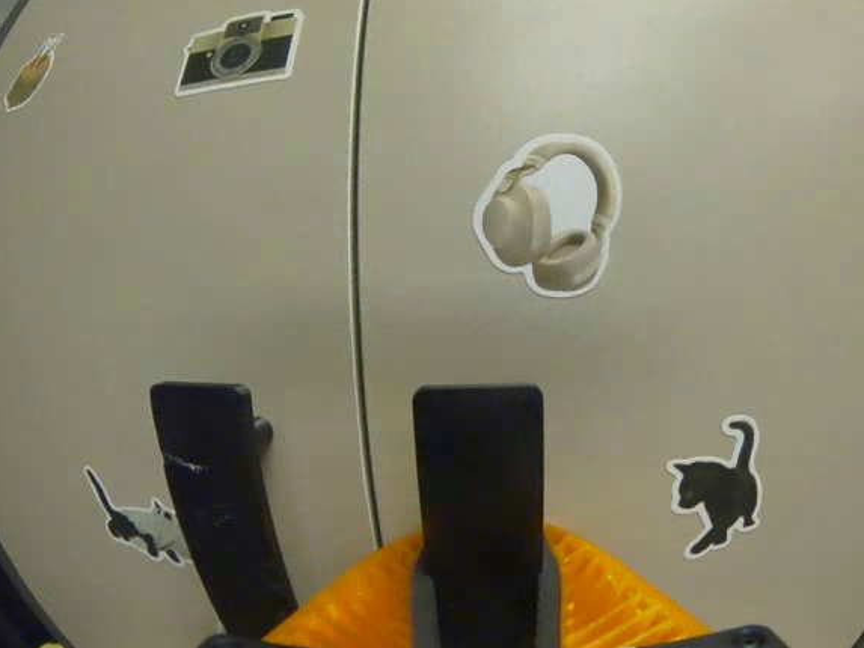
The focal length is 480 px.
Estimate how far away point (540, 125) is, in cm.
14.0
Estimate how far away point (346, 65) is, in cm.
14.0
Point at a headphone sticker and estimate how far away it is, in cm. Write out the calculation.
Pixel: (561, 258)
Endpoints: (478, 197), (613, 227)
Apparent size = sqrt((613 - 478)**2 + (227 - 197)**2) = 138 px
Real size ~ 4.2 cm
Depth = focal length * real size / apparent size = 480 * 4.2 / 138 = 14.6 cm
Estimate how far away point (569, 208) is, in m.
0.139
